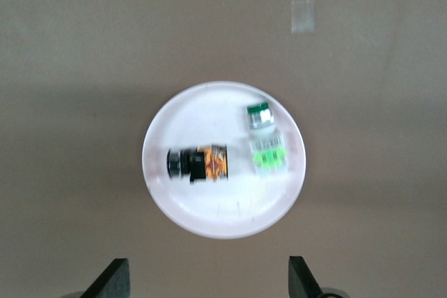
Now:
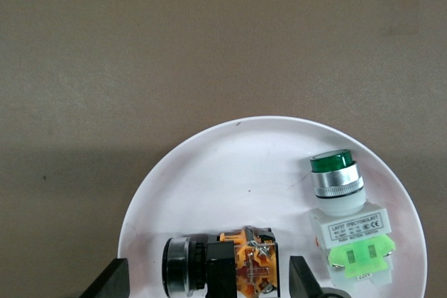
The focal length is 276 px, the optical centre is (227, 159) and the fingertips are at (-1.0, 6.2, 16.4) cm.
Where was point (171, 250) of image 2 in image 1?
[171, 156]
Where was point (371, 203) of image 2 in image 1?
[277, 131]
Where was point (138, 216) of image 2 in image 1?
[151, 137]
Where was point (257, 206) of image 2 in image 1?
[219, 132]
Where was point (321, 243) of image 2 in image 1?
[250, 152]
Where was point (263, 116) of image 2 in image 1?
[222, 81]
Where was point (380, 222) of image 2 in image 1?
[279, 141]
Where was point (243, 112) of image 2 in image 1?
[211, 77]
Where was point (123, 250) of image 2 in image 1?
[145, 156]
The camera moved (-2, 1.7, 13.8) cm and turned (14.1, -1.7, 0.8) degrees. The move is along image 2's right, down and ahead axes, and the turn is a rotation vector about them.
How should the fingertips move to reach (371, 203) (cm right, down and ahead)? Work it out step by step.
In image 1: (277, 131)
Lens distortion: small
Corrected for the turn = (277, 131) rotated by (-14.1, 1.7, -0.8) degrees = (286, 199)
Shift in x = 286 − 371 = -85 px
Pixels from centre = 286 − 227 = 59 px
Depth = (focal length × move right − pixels from centre × move ahead) ÷ shift = (276 × (-2) − 59 × 13.8) ÷ (-85) = (-552 − 814.2) ÷ (-85) = -1366.2 ÷ (-85) = 16.1 cm
Right of the camera = (x − centre x) × depth ÷ focal length = (371 − 227) × 16.1 ÷ 276 = 8.4 cm
Down from the camera = (y − centre y) × depth ÷ focal length = (203 − 159) × 16.1 ÷ 276 = 2.6 cm
From the fingertips = (right, down, depth) − fingertips = (8.4, 2.6, 16.1) − (-1.0, 6.2, 16.4) = (9.4, -3.6, -0.3) cm
Is that point where the fingertips would close? no
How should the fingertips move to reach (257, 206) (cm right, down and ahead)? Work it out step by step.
In image 1: (219, 132)
Lens distortion: small
Corrected for the turn = (219, 132) rotated by (-14.1, 1.7, -0.8) degrees = (227, 200)
Shift in x = 227 − 257 = -30 px
Pixels from centre = 227 − 227 = 0 px
Depth = (focal length × move right − pixels from centre × move ahead) ÷ shift = (276 × (-2) − 0 × 13.8) ÷ (-30) = (-552 − 0) ÷ (-30) = -552 ÷ (-30) = 18.4 cm
Right of the camera = (x − centre x) × depth ÷ focal length = (257 − 227) × 18.4 ÷ 276 = 2.0 cm
Down from the camera = (y − centre y) × depth ÷ focal length = (206 − 159) × 18.4 ÷ 276 = 3.1 cm
From the fingertips = (right, down, depth) − fingertips = (2.0, 3.1, 18.4) − (-1.0, 6.2, 16.4) = (3.0, -3.1, 2.0) cm
Is that point where the fingertips would close? no
